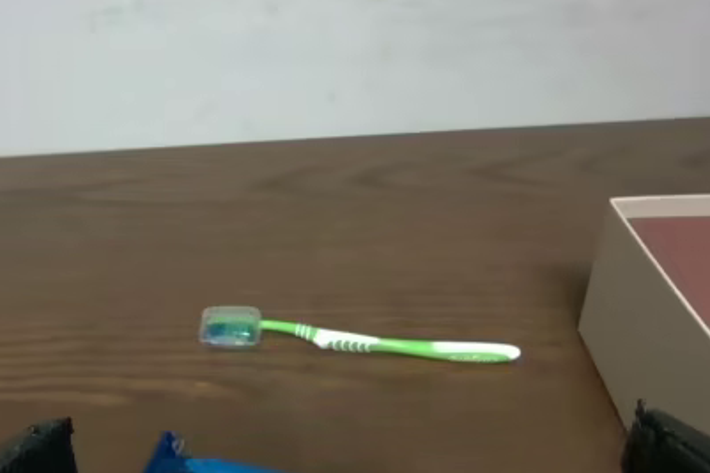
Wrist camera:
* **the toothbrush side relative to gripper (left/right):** left
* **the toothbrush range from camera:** 35cm
